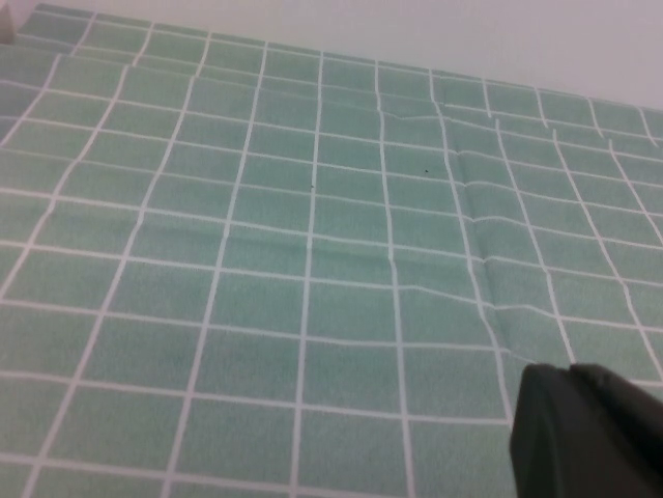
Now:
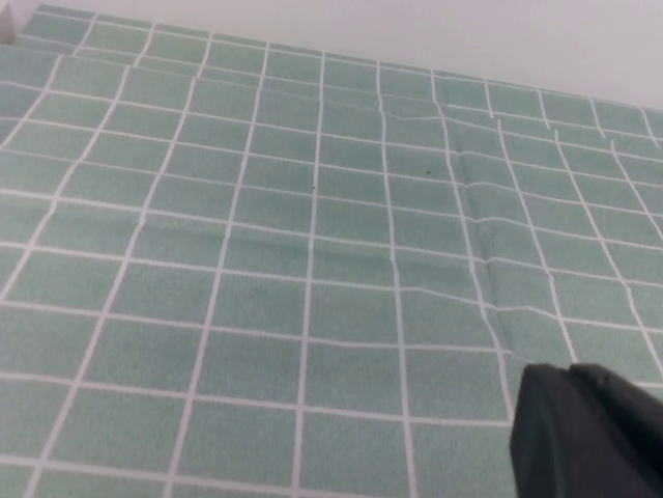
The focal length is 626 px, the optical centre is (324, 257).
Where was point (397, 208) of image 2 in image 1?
[395, 207]
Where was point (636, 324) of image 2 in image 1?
[633, 322]
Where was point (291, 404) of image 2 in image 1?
[290, 402]
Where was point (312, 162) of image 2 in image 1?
[310, 161]
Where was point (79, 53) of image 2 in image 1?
[77, 52]
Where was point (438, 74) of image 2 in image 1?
[437, 73]
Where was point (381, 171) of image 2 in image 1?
[379, 170]
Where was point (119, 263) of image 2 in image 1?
[118, 261]
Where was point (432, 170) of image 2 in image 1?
[430, 169]
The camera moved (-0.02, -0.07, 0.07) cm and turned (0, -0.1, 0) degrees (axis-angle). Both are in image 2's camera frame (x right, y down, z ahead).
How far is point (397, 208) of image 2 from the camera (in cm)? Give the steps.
In image 1: (395, 207)
Lens distortion: small
Without the rotation = (395, 207) rotated by (0, 0.1, 0) degrees = (396, 207)
Disparity in x = 396 - 397 = -1 px, too small to triangulate
Estimated depth: about 44.9 cm
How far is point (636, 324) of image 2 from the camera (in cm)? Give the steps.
In image 1: (633, 322)
Lens distortion: small
Without the rotation = (633, 322) rotated by (0, 0.1, 0) degrees = (634, 322)
Disparity in x = 634 - 636 = -2 px, too small to triangulate
Estimated depth: about 40.2 cm
